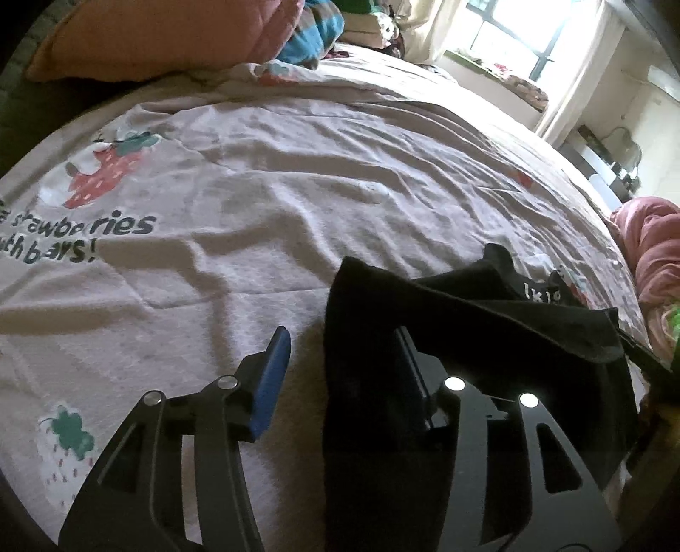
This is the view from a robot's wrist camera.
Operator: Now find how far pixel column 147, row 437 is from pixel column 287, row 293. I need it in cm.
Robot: About 10.8 cm, straight-line.
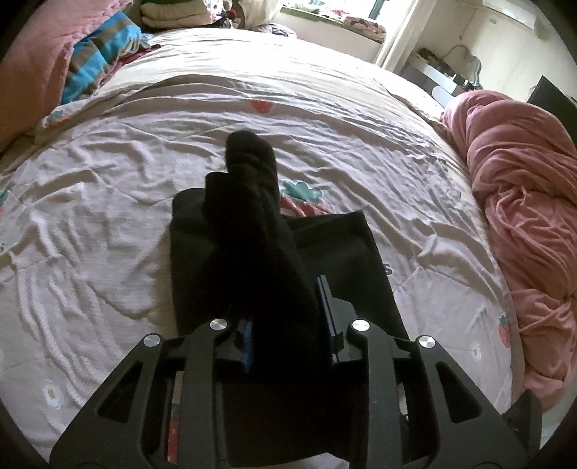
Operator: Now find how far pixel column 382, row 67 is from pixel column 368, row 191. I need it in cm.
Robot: About 260.8 cm, straight-line.
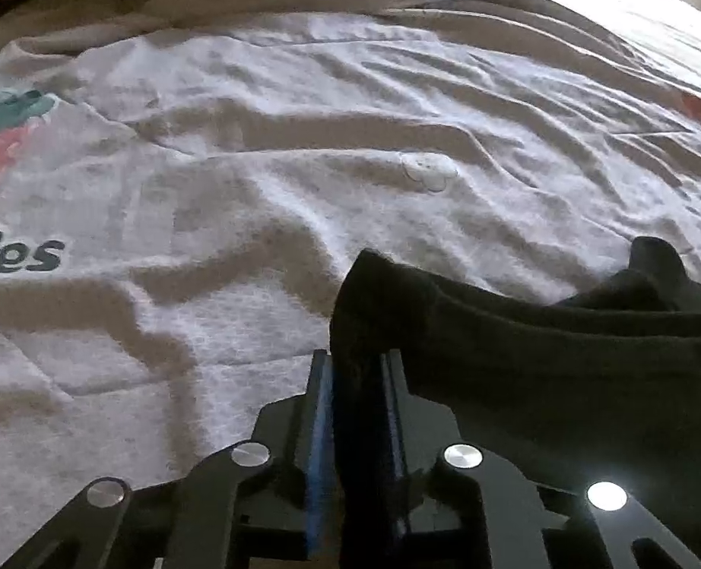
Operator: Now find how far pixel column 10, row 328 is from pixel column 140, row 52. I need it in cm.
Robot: About 21.0 cm, straight-line.
